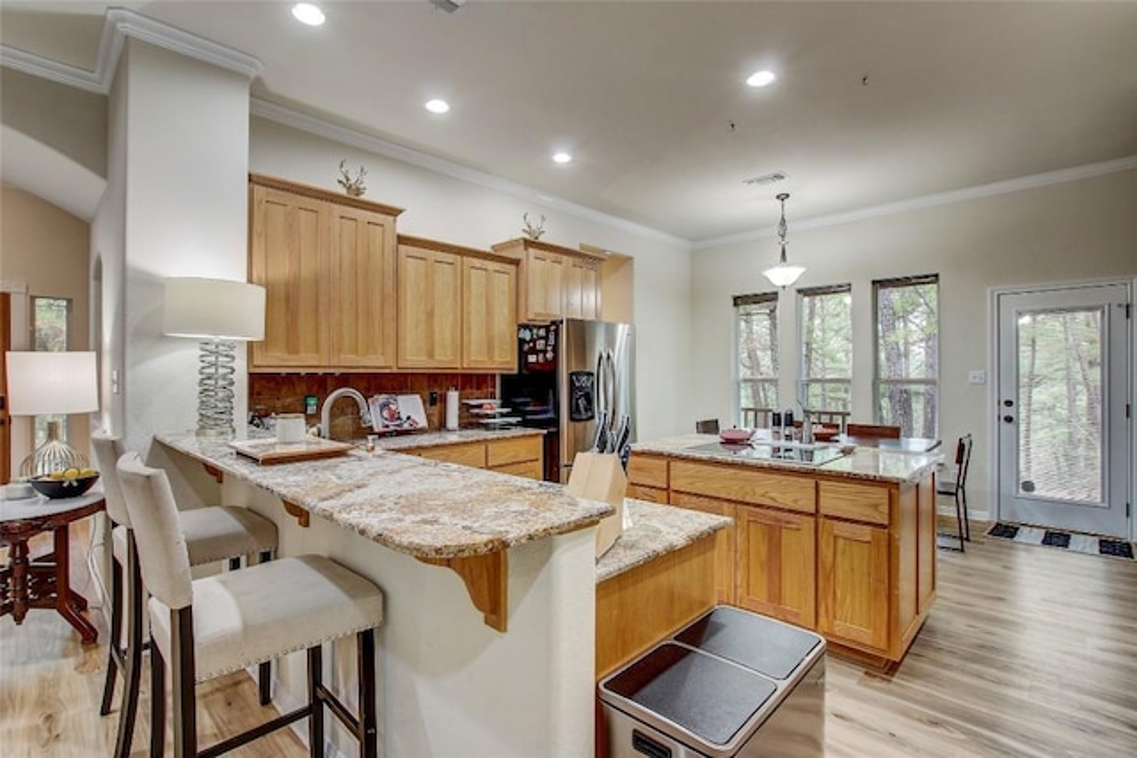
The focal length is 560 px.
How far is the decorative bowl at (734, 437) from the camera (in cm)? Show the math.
Opposite edges: (718, 436), (752, 436)
True size ≈ 20.0 cm
Apparent size = 752 - 718 = 34 px
Distance = focal length · true size / apparent size = 560 · 20.0 / 34 = 329.4 cm
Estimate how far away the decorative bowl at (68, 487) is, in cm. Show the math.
Opposite edges: (30, 484), (98, 477)
True size ≈ 33.4 cm
Apparent size = √((98 - 30)² + (484 - 477)²) = 68 px
Distance = focal length · true size / apparent size = 560 · 33.4 / 68 = 275.1 cm
